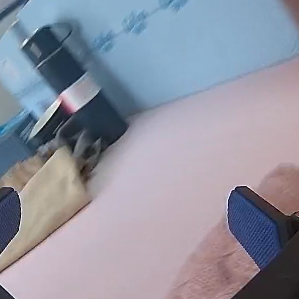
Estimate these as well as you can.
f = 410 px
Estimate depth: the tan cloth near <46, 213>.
55.9 cm
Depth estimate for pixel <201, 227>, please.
34.8 cm
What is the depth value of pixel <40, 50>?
63.7 cm
